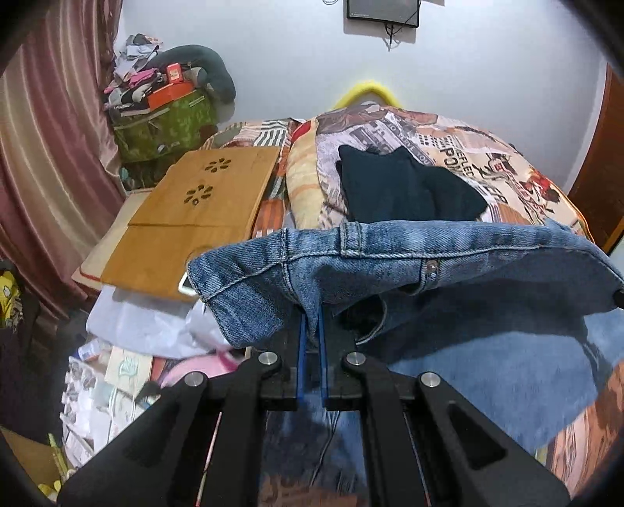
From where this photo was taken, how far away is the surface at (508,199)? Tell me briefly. 35.1 centimetres or so.
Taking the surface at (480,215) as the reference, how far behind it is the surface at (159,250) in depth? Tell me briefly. Just about 10.6 centimetres.
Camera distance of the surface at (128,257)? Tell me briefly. That's 39.7 centimetres.
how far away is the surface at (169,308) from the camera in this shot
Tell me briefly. Approximately 41.4 centimetres.
